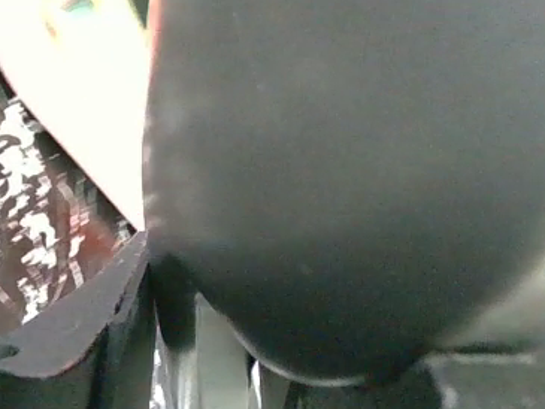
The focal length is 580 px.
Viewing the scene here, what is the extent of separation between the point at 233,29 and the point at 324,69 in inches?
0.59

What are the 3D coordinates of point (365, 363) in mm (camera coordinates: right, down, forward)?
(10, 17, 64)

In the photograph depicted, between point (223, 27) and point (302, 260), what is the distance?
30 millimetres

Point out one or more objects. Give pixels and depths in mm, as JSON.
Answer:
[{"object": "dark mass", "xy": [418, 78], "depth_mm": 54}]

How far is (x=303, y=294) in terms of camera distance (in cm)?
6.8

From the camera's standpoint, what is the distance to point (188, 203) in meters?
0.08

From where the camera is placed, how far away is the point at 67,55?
480 mm

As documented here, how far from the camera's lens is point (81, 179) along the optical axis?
0.52 meters

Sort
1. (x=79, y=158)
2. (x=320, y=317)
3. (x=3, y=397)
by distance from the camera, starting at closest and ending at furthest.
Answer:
(x=3, y=397) → (x=320, y=317) → (x=79, y=158)

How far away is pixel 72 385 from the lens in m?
0.06

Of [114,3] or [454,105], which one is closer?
[454,105]

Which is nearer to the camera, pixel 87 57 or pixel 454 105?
pixel 454 105

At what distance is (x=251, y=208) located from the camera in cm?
7.1

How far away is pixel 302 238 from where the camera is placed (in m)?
0.07

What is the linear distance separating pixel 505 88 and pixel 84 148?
483mm

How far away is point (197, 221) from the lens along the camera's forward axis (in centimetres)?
8.1

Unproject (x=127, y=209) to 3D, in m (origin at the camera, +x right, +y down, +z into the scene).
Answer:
(-0.137, 0.005, 0.541)

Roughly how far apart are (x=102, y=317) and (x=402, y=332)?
0.04 m
